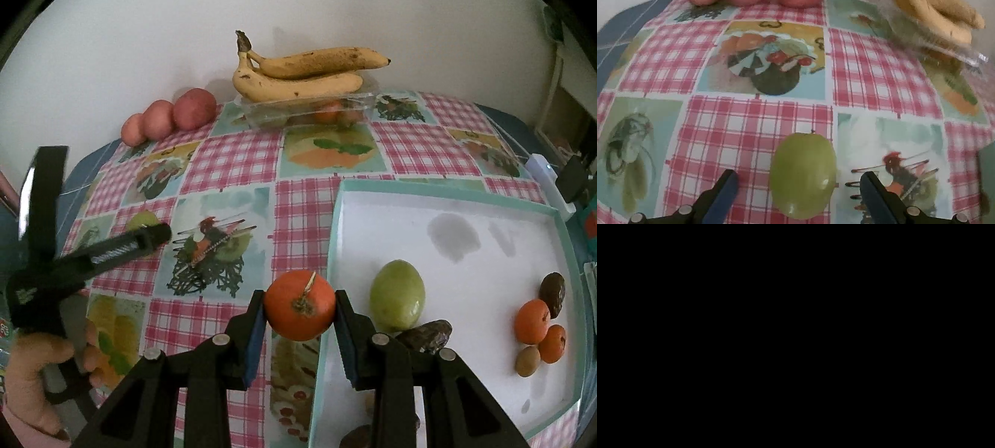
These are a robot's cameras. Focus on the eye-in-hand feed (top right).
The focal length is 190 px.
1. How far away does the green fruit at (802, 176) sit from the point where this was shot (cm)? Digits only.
9.3
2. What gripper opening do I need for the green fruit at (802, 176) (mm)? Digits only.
37
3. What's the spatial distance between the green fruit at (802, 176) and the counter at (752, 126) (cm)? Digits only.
6.5
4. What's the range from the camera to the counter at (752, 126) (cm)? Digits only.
14.0
